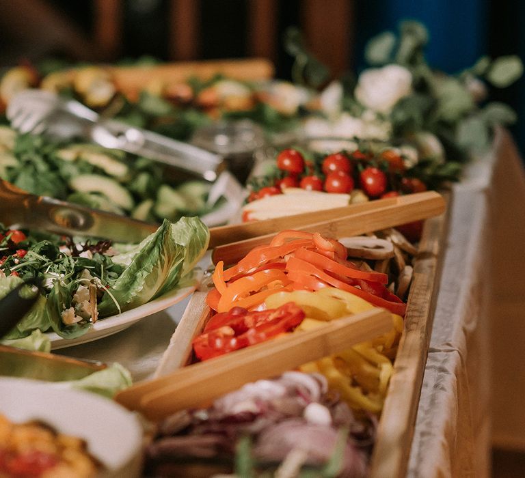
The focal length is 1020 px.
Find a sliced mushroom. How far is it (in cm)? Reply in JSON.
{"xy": [368, 247], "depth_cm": 95.2}
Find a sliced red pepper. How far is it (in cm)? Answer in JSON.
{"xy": [341, 285], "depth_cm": 84.0}
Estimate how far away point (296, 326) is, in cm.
79.6
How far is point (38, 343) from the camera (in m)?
0.810
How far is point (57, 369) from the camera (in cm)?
77.7
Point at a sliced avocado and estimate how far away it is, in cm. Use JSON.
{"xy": [94, 158], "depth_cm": 121.2}
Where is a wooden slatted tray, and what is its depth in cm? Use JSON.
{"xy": [404, 360], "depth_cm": 79.8}
